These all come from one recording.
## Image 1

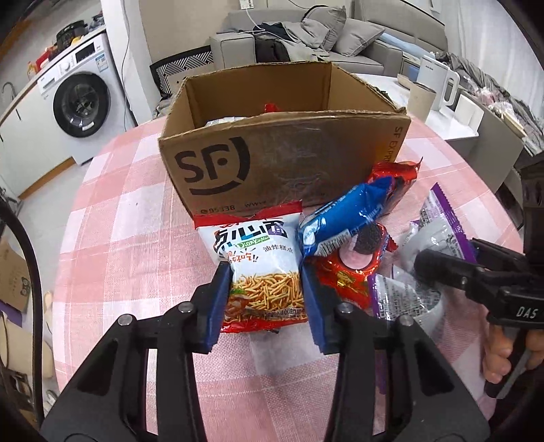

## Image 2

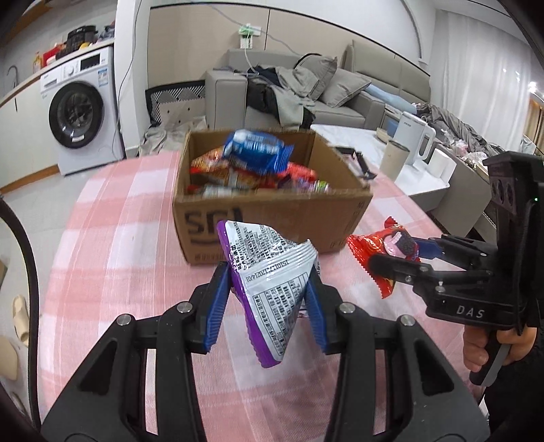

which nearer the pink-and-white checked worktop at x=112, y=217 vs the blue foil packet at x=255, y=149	the blue foil packet
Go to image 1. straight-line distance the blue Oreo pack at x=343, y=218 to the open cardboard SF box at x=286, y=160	7.5cm
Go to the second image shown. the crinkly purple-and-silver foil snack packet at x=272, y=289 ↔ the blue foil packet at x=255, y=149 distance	16.1cm
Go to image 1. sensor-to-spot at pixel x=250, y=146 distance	16.2cm
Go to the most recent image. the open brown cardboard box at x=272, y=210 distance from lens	22.4cm
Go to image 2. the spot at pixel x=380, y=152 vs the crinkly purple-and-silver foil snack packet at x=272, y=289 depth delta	91.2cm
